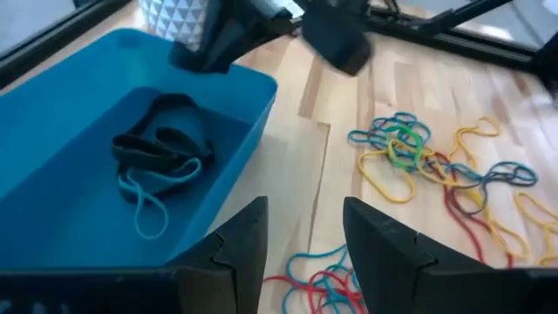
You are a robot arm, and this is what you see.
Q: I'm aiming for the teal bin at [66, 213]: left or right from here?
A) left B) right
A: A) left
Q: How far is the teal bin at [66, 213] beyond where the jaws currently end, along the gripper axis?
A) 2.6 cm B) 10.8 cm C) 5.4 cm
A: B) 10.8 cm
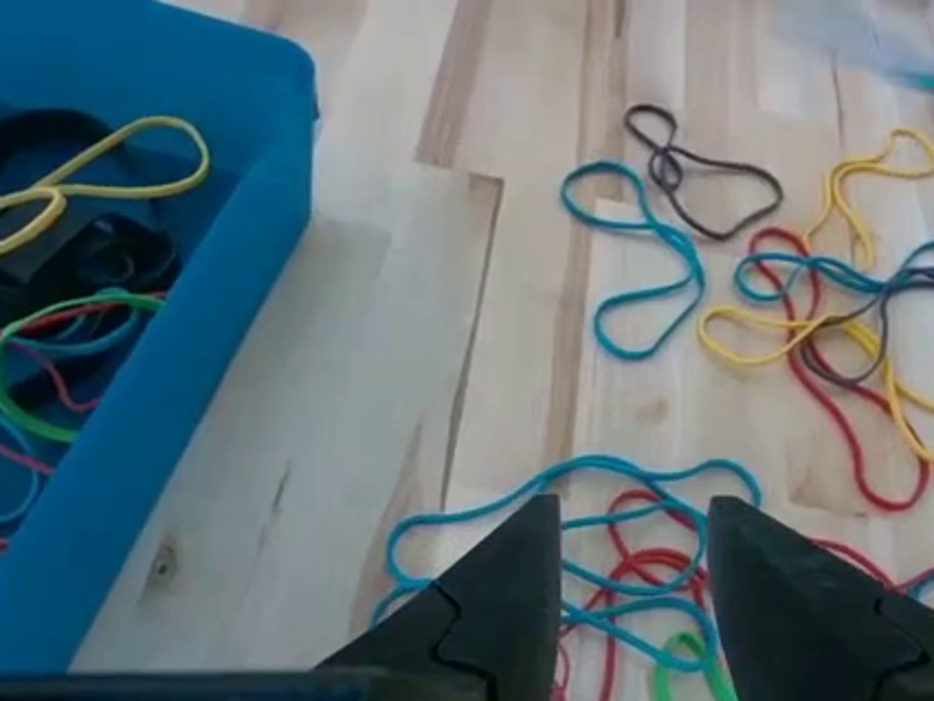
Q: I'm aiming for the teal bin at [119, 58]: left or right from here?
A) left B) right
A: A) left
Q: How far is the teal bin at [119, 58] beyond where the jaws currently end, along the gripper axis?
A) 20.3 cm B) 9.3 cm
A: A) 20.3 cm
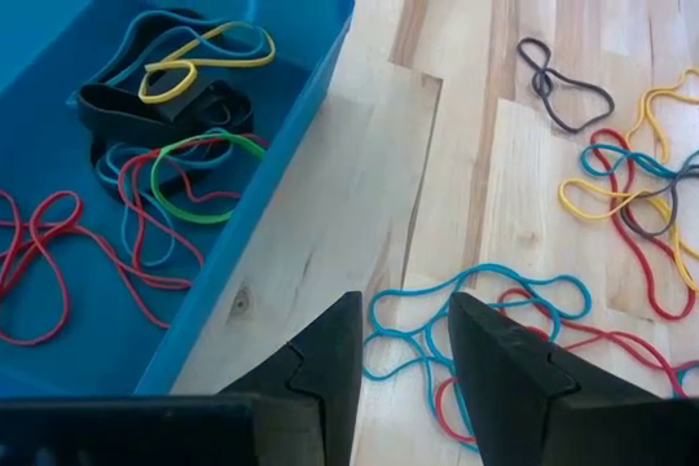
Q: I'm aiming for the teal bin at [36, 44]: left or right from here?
A) left B) right
A: A) left
Q: How far is the teal bin at [36, 44] beyond where the jaws currently end, along the gripper axis?
A) 26.8 cm B) 39.5 cm C) 18.1 cm
A: C) 18.1 cm
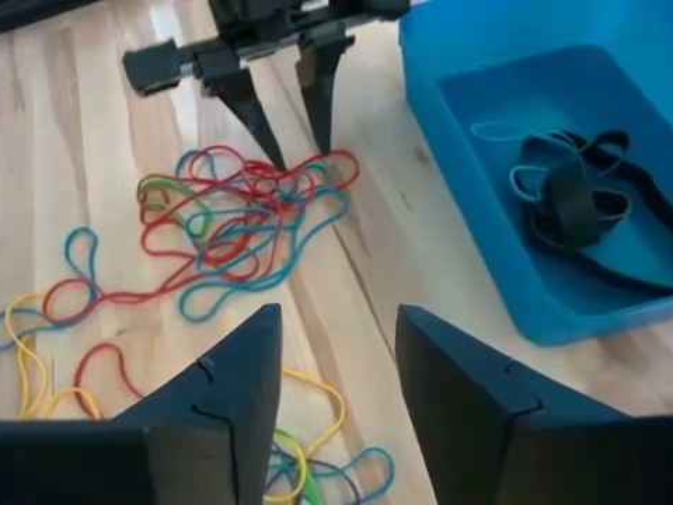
Q: I'm aiming for the teal bin at [588, 68]: left or right from here?
A) right B) left
A: A) right
Q: How far is the teal bin at [588, 68] beyond where the jaws currently end, along the gripper axis?
A) 30.1 cm B) 58.3 cm
A: A) 30.1 cm
